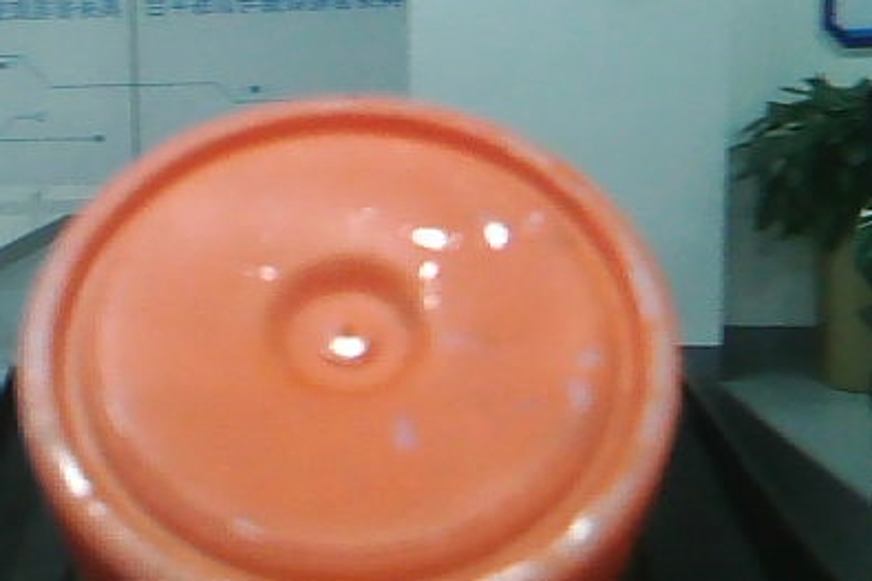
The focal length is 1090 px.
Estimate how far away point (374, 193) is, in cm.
9.4
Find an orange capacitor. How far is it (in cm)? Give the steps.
Position in the image: (347, 374)
Endpoints: (18, 399), (678, 399)
Apparent span = 678 - 18 = 660 px
Real span ~ 5.0 cm
Depth = focal length * real span / apparent span = 1090 * 5.0 / 660 = 8.3 cm
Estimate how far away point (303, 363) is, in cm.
8.4
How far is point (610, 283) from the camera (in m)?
0.09
